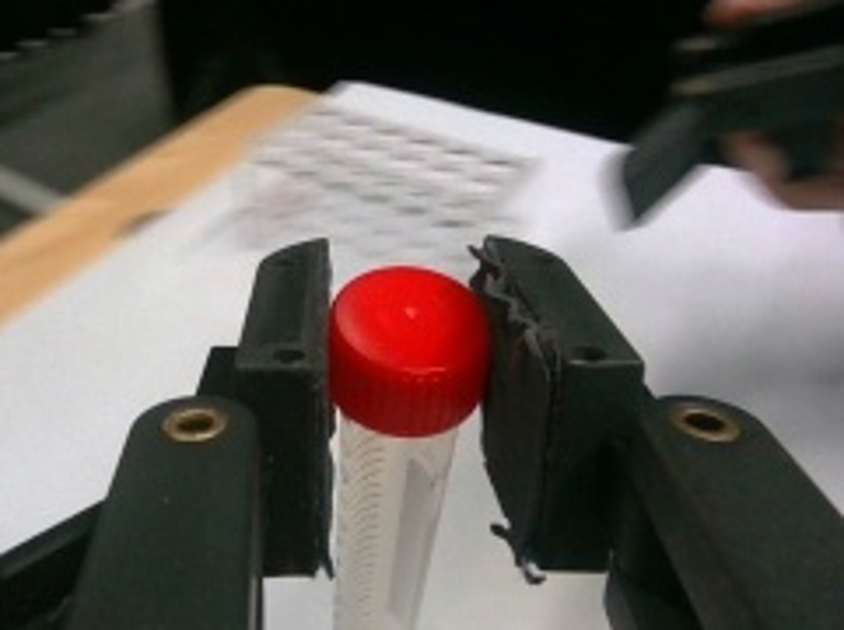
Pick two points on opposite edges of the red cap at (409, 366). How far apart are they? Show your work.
True size ≈ 2.3 cm
Edge pixels: (409, 267), (409, 435)
Apparent size = 435 - 267 = 168 px
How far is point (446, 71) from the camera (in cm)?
127.5
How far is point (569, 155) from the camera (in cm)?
57.7
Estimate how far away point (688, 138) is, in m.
0.246
